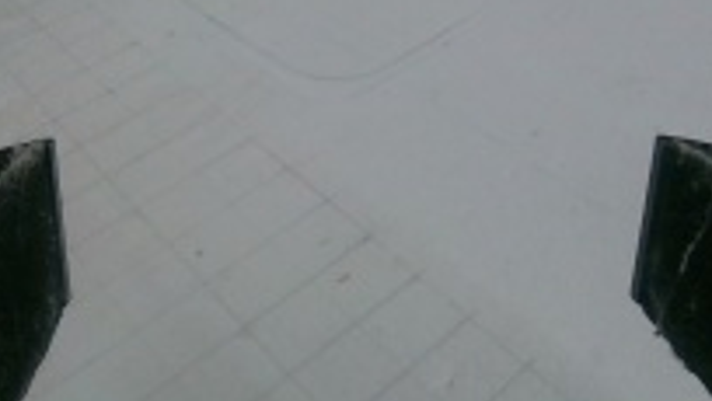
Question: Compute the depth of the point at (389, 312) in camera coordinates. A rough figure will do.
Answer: 8 inches.

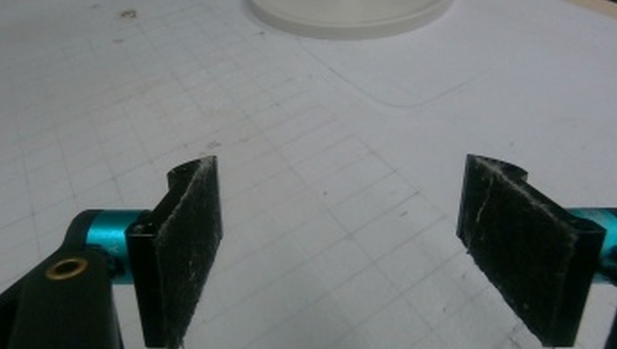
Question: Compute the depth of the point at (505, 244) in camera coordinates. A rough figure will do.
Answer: 3 inches.

